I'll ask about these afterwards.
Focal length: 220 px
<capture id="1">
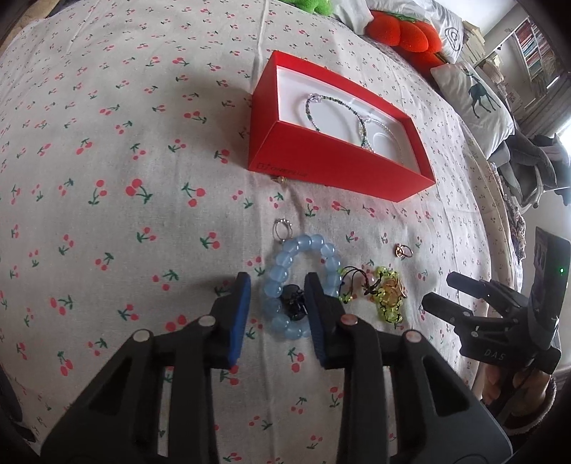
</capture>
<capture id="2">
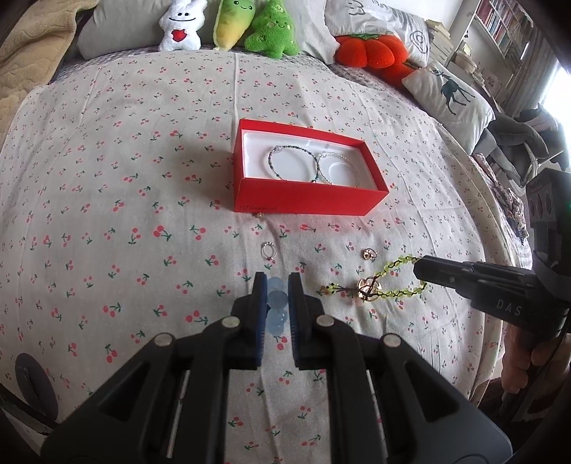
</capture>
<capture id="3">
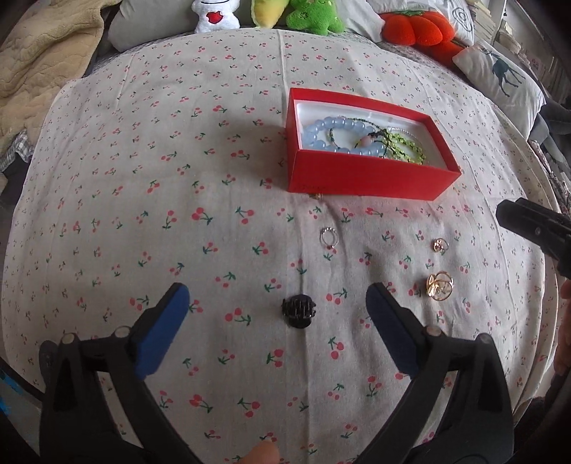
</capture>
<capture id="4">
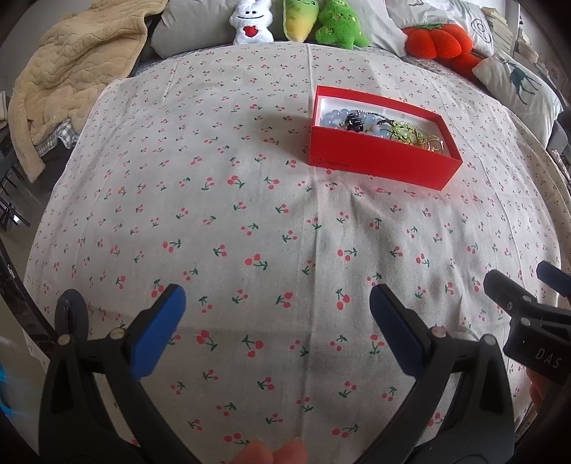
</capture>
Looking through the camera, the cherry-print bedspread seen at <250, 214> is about 0.20 m away.
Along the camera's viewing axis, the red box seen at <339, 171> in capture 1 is 0.16 m out.
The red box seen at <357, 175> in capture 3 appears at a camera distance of 0.18 m.
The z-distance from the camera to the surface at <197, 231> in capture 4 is 0.19 m.
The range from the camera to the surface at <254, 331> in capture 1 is 0.12 m.
